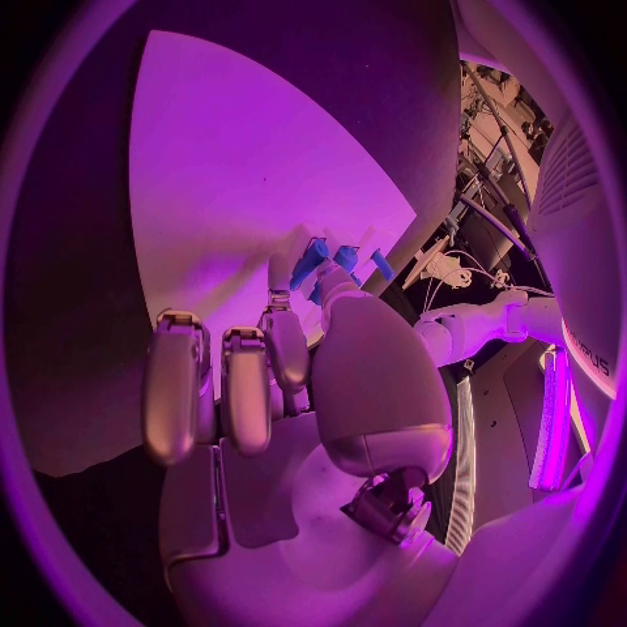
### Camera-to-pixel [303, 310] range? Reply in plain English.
Maybe 27.0 centimetres.

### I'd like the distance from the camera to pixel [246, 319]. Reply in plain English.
Approximately 18.0 centimetres.

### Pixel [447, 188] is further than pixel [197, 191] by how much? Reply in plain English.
Approximately 23.7 centimetres.

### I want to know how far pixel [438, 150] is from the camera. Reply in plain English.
16.8 centimetres.

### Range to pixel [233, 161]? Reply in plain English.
Around 6.9 centimetres.

